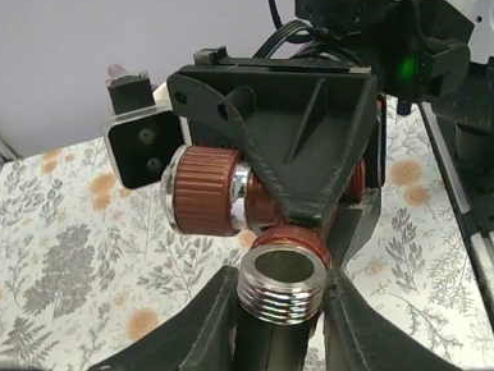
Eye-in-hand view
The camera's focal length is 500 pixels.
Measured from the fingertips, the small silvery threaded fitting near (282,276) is 2cm away.
